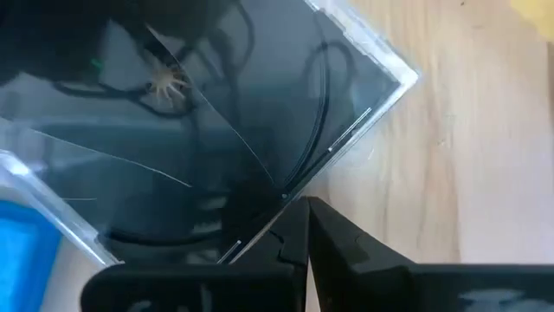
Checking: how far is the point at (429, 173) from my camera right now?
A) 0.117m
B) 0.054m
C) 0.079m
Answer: A
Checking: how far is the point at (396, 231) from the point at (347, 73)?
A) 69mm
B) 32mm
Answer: A
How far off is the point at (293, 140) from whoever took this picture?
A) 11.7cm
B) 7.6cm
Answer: A
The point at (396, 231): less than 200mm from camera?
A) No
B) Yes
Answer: B
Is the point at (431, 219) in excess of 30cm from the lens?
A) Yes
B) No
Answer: B
